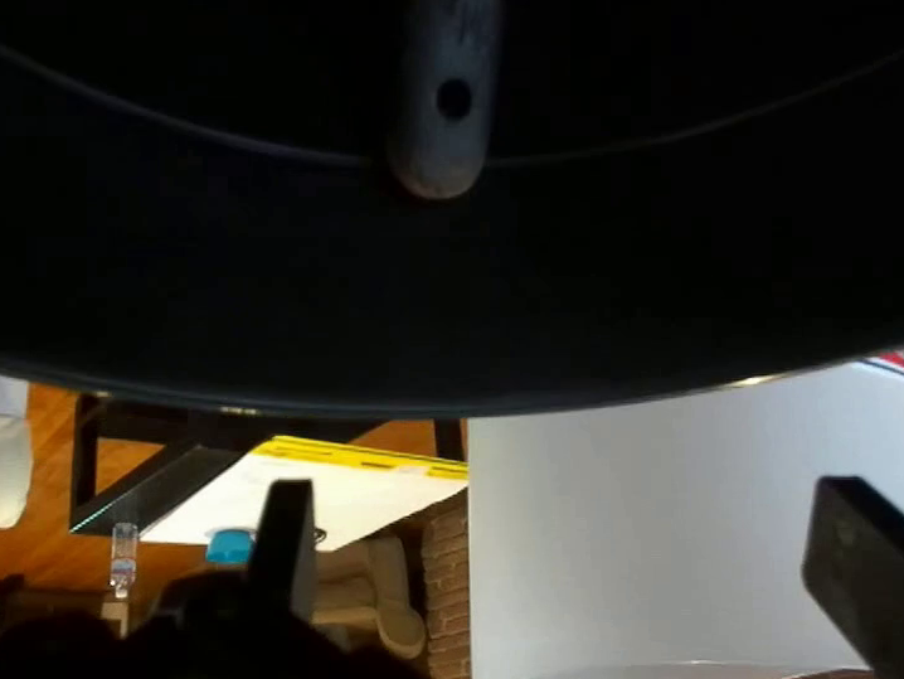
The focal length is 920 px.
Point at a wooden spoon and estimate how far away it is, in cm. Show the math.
Pixel: (446, 142)
Edges: (403, 58), (496, 70)
Size in the image = sqrt((496 - 403)^2 + (70 - 58)^2) = 94 px
Physical size ≈ 2.1 cm
Depth = focal length * physical size / size in the image = 920 * 2.1 / 94 = 20.6 cm
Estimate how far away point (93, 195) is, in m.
0.19
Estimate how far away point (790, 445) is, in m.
0.34
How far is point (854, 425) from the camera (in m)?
0.34
